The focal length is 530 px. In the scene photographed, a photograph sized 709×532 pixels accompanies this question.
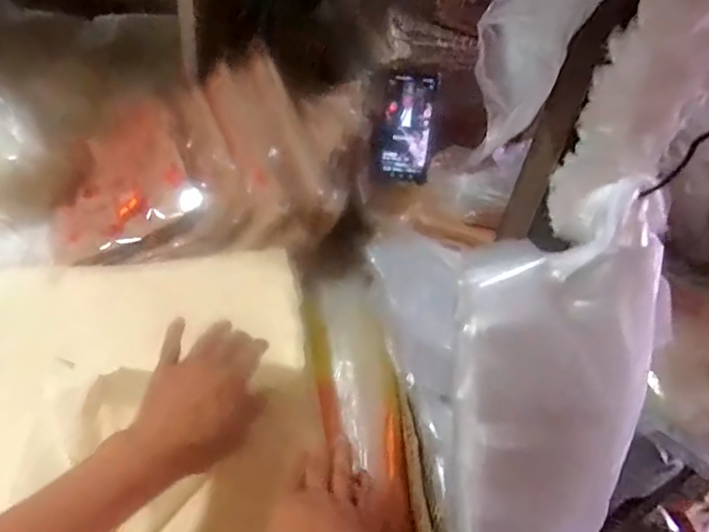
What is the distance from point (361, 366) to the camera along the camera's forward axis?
587 mm

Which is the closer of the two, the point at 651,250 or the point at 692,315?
the point at 651,250

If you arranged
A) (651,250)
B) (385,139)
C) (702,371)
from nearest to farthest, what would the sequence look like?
(651,250) < (702,371) < (385,139)

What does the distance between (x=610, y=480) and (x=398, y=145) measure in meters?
0.553

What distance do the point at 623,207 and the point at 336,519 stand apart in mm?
262

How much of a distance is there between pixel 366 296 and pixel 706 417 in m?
0.371

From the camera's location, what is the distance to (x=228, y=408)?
38.9 cm

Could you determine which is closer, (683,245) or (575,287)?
(575,287)

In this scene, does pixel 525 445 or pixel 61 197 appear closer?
pixel 525 445

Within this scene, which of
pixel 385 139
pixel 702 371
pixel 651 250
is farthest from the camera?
pixel 385 139

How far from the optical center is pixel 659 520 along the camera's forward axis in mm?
922

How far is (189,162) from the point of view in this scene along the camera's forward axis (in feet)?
2.318

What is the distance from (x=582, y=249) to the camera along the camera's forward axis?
292 mm

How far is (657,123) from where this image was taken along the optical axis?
26.7cm

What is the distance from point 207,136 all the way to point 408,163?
11.51 inches

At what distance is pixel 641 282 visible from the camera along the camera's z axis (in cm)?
29.3

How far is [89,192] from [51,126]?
229 millimetres

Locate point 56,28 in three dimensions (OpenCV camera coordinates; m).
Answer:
(-0.519, -0.413, 0.904)

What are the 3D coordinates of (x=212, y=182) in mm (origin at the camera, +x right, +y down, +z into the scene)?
(-182, -107, 677)

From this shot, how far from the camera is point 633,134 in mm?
271

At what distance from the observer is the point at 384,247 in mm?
685

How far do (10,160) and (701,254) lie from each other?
88.7cm

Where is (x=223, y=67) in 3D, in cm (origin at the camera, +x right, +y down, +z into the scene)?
(-19.5, -29.5, 78.4)
